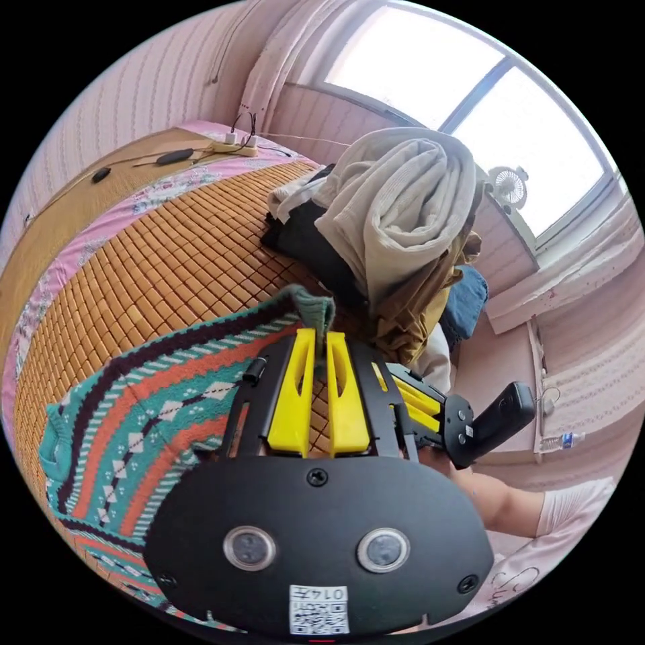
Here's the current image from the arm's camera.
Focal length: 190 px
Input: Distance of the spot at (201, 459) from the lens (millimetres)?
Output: Around 195 mm.
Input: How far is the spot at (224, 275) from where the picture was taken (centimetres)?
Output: The camera is 34.6 cm from the spot at (224, 275).
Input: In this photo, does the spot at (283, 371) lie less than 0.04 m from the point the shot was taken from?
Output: No.
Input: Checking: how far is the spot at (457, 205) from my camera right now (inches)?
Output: 6.3 in from the camera.
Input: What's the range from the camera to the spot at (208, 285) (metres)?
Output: It's about 0.326 m away.
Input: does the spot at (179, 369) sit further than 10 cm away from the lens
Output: Yes.
